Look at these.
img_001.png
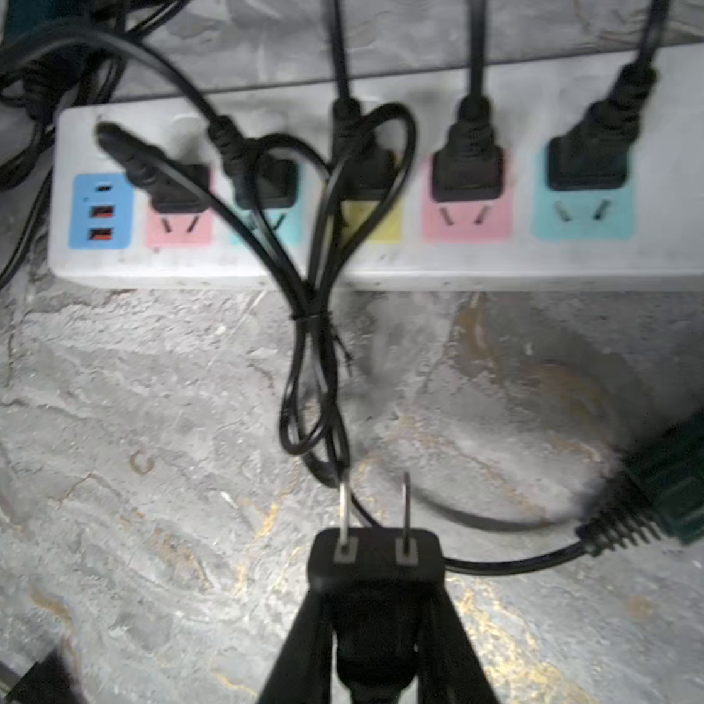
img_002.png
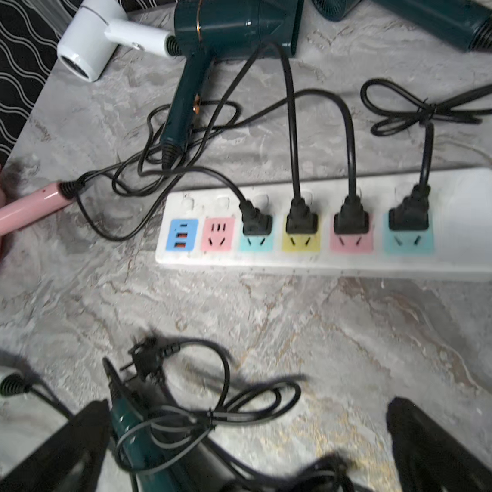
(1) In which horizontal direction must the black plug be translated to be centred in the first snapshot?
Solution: left
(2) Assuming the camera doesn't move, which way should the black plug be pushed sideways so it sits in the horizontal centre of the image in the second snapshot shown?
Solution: left
